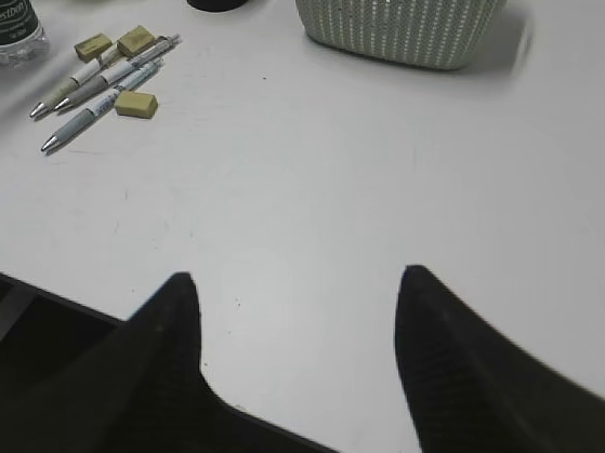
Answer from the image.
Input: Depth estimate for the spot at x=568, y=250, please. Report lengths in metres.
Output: 0.389
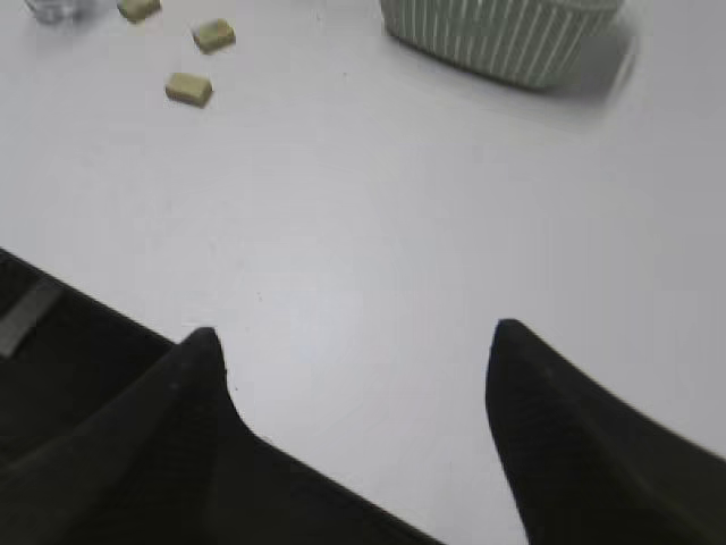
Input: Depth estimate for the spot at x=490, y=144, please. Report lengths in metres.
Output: 0.455
